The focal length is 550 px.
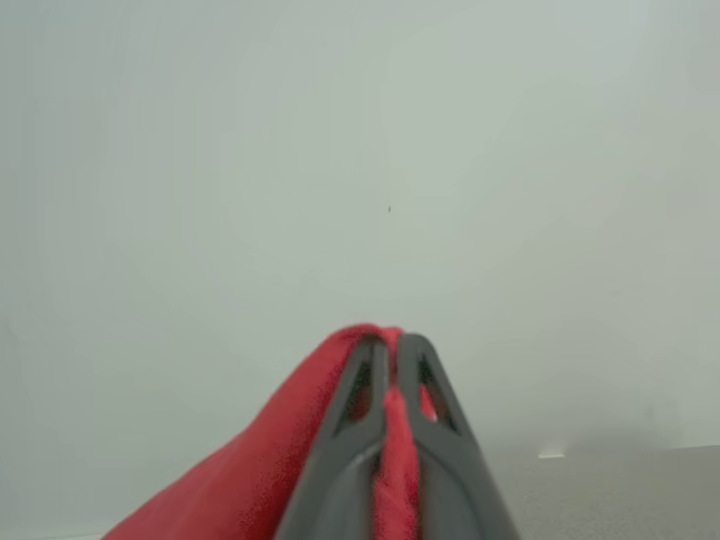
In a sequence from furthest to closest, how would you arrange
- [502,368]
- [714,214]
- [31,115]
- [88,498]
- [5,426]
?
[502,368] → [714,214] → [88,498] → [5,426] → [31,115]

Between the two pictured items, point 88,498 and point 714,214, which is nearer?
point 88,498

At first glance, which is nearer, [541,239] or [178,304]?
[178,304]

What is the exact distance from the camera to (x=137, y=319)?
0.653 meters

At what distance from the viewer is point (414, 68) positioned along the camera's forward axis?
2.283 feet

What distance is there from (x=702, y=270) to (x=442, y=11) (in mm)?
532

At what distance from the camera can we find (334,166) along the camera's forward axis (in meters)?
0.694

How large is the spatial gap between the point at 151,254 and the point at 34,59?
22.0 cm

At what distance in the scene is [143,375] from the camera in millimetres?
678

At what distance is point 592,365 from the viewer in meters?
0.871

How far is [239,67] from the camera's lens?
608mm

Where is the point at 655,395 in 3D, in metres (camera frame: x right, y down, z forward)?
(0.495, 0.209, 0.874)

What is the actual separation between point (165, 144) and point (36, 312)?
0.233m

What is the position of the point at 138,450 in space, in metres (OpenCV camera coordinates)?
(-0.290, 0.238, 0.710)

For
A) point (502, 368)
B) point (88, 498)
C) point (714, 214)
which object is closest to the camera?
point (88, 498)

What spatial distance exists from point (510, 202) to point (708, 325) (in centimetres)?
36.3

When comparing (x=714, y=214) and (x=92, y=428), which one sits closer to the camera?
(x=92, y=428)

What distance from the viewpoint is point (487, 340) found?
88.2 centimetres

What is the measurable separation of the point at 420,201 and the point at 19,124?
0.472m

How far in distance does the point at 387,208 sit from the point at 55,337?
43.4 cm

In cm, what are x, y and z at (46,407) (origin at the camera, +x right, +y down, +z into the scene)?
(-36.9, 16.3, 63.9)

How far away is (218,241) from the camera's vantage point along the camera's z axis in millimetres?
664

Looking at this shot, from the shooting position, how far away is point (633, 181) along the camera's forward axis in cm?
73.8
